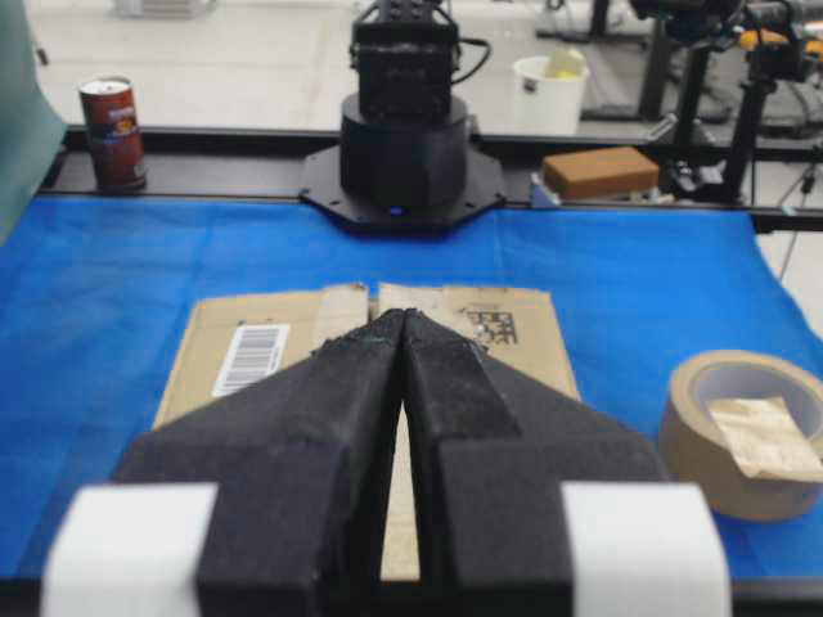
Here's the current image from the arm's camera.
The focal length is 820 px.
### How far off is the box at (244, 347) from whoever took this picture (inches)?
17.5 in.

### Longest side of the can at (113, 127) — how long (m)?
0.122 m.

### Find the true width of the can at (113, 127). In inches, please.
2.1 in.

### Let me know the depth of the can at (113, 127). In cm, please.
84.8 cm.

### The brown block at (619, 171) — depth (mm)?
852 mm.

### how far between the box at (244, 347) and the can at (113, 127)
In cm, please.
49.9 cm.

